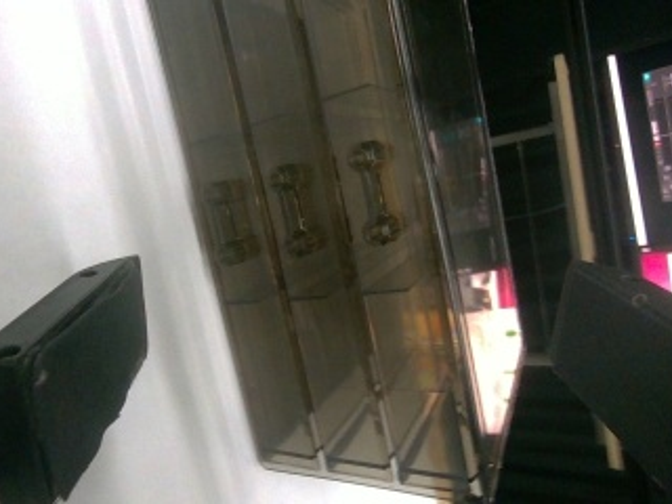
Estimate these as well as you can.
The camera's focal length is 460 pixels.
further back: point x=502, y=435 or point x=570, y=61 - Point x=570, y=61.
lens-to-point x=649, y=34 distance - 1354 millimetres.
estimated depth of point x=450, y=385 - 166 millimetres.
